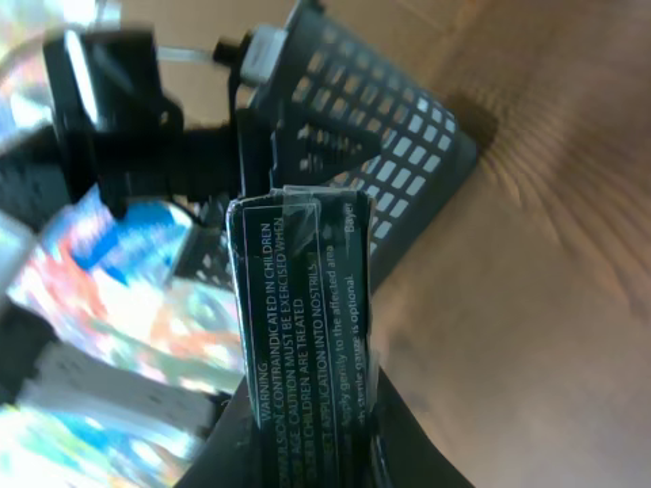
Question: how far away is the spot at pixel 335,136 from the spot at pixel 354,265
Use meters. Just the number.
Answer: 0.254

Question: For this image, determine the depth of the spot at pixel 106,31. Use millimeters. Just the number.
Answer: 265

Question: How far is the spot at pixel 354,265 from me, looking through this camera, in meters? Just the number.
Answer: 0.067

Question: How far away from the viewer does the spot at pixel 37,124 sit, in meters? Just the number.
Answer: 0.315

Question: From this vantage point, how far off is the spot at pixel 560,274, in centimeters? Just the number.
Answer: 36.9

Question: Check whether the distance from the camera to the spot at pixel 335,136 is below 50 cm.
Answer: Yes

